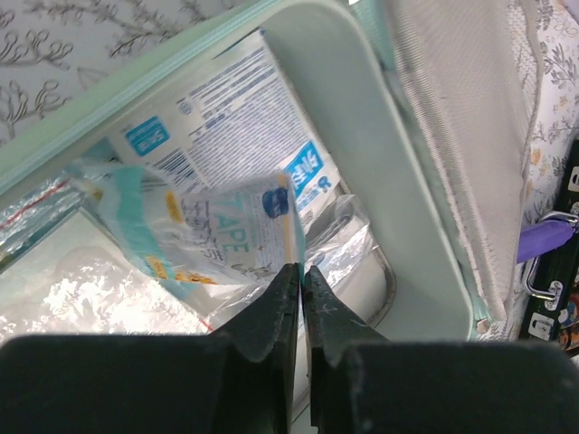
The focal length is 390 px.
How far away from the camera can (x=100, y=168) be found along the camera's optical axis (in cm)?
15.5

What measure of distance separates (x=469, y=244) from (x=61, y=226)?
7.68 inches

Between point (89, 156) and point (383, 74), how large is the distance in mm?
126

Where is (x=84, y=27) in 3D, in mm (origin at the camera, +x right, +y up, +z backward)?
(-90, 83, -174)

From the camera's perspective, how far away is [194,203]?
159 millimetres

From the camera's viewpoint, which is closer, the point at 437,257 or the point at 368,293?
the point at 437,257

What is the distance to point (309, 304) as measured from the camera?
0.100m

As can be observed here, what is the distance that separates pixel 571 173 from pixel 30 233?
1.723 ft

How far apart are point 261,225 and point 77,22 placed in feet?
0.395

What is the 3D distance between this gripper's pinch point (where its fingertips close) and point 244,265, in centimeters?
2.7

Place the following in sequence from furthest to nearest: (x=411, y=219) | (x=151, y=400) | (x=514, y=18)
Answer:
(x=514, y=18)
(x=411, y=219)
(x=151, y=400)

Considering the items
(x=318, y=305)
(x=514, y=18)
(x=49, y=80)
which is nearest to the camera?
(x=318, y=305)

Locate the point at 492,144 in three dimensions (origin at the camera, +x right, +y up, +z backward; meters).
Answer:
(0.134, 0.048, -0.251)

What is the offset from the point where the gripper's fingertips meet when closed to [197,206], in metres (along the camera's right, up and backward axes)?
(-0.041, 0.025, -0.011)

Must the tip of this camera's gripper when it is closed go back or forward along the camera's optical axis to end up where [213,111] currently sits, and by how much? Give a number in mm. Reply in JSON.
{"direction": "forward", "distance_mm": 27}

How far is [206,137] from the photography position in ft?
0.576

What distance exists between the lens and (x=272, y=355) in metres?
0.060

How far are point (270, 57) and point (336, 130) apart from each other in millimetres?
51

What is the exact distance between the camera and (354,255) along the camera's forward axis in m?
0.262

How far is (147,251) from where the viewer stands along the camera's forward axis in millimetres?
163

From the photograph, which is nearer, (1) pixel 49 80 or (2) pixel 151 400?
(2) pixel 151 400

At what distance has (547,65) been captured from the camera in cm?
37.7

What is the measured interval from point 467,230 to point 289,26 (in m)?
0.134

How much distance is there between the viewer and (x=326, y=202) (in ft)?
0.751

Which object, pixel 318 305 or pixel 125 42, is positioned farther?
pixel 125 42

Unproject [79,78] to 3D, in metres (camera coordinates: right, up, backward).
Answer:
(-0.094, 0.062, -0.178)

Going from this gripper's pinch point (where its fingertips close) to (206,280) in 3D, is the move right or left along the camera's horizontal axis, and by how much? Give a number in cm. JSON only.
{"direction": "left", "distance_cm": 4.0}
